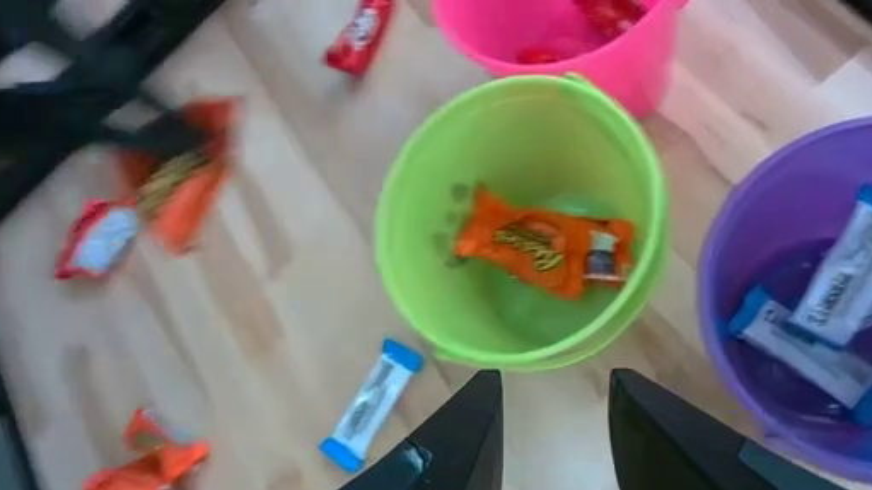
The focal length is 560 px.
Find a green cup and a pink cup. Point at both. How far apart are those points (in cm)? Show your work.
Green cup: at (531, 135), depth ≈ 32.4 cm
Pink cup: at (490, 26), depth ≈ 36.8 cm
Difference across the image ≈ 9.0 cm
Depth difference = 36.8 - 32.4 = 4.4 cm
Total distance = √(difference across the image² + depth difference²) = √(9.0² + 4.4²) = 10.0 cm
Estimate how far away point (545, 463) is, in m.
0.358
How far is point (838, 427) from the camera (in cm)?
29.7
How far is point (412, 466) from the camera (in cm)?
6.6
